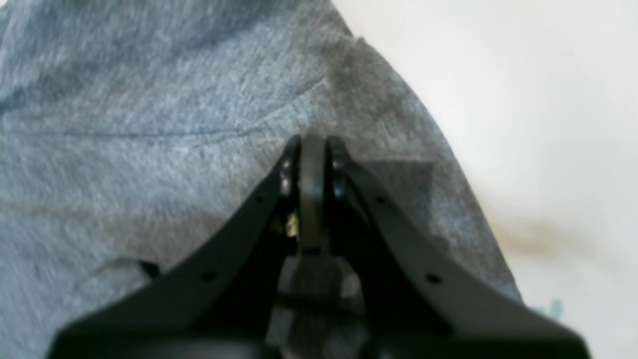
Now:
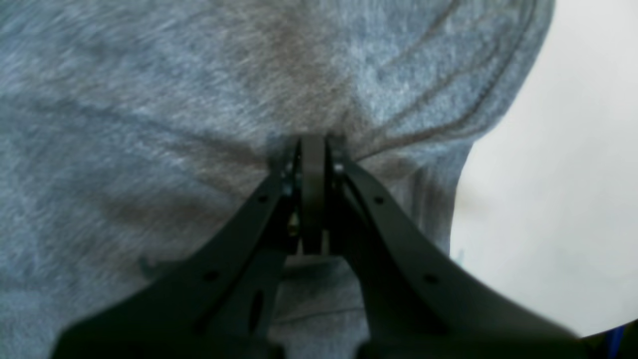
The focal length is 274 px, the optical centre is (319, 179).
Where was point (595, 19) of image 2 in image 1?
[604, 270]
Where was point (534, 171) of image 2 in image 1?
out of view
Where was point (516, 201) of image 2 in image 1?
out of view
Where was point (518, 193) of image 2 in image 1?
out of view
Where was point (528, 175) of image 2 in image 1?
out of view
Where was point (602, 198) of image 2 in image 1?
out of view
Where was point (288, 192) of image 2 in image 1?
on the gripper
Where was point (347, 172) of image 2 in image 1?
on the gripper
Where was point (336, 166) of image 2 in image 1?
on the gripper
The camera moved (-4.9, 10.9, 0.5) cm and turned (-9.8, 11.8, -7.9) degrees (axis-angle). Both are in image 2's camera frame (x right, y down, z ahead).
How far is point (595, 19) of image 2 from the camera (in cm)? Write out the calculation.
Same point in image 1: (604, 270)
Lens distortion: too large to triangulate
Depth by eye ≈ 13.1 cm
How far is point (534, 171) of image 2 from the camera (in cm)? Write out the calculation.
Same point in image 1: out of view, so can't triangulate
Depth by eye ≈ 15.3 cm
